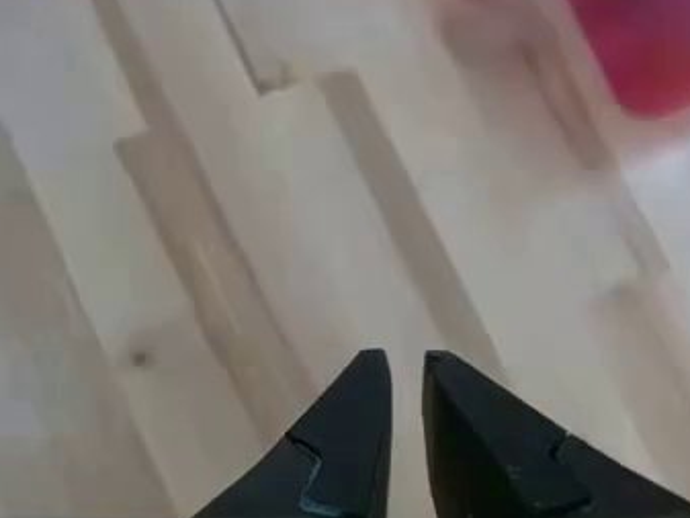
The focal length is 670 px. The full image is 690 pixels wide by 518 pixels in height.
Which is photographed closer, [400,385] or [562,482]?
[562,482]

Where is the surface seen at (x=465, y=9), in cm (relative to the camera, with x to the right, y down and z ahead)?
(5.4, -11.1, 29.8)

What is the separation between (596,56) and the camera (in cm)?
31.5

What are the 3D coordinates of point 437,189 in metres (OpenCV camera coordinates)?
(0.037, -0.028, 0.271)

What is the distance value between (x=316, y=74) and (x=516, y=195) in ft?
0.319

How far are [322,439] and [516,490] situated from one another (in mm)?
22

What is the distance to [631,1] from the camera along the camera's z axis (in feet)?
0.930

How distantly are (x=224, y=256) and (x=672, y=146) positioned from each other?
0.726ft

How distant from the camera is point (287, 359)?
0.235 m

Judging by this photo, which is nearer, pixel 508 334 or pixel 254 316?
pixel 254 316

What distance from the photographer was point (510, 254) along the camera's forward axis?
10.79 inches

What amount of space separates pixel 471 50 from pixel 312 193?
0.104 metres

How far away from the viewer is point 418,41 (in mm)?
286

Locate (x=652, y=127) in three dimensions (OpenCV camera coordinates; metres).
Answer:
(0.146, -0.062, 0.316)

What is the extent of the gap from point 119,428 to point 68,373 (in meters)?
0.024

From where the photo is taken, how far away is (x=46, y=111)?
23.1 centimetres

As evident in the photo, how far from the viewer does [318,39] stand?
0.271 meters

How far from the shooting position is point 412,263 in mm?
260

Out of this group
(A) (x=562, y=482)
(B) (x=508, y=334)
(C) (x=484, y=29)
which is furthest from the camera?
(C) (x=484, y=29)

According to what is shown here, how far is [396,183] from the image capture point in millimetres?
266

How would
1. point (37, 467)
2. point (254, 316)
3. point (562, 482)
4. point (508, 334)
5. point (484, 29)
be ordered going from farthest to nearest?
point (484, 29) > point (508, 334) > point (254, 316) > point (37, 467) > point (562, 482)

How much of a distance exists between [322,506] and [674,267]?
0.283m

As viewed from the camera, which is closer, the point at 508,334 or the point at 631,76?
the point at 508,334
